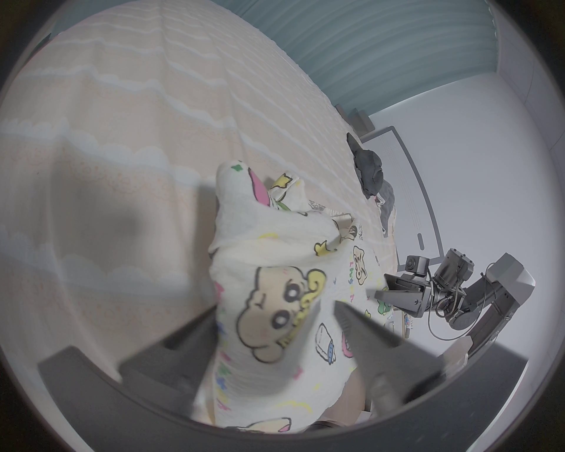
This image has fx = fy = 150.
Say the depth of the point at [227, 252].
9.0 cm

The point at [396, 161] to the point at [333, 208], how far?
155.9 cm

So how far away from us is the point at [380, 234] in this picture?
73.1 cm

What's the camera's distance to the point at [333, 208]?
29.5 cm

